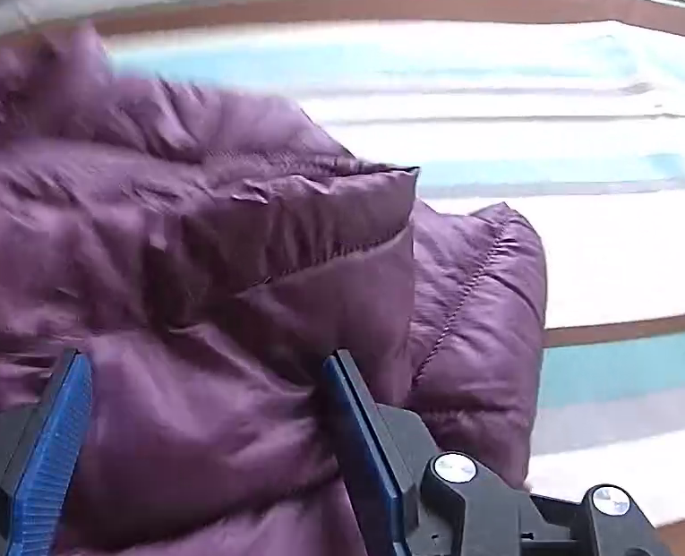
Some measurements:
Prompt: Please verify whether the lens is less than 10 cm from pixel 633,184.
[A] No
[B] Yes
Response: A

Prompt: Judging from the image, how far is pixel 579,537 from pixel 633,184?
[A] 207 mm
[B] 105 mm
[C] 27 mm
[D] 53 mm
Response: A

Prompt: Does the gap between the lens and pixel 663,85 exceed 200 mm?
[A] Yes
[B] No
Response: A

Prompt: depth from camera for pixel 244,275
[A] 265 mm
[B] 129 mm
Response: B

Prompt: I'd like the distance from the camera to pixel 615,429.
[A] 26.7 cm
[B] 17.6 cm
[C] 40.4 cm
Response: B

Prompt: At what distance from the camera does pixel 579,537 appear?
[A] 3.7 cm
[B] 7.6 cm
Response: B

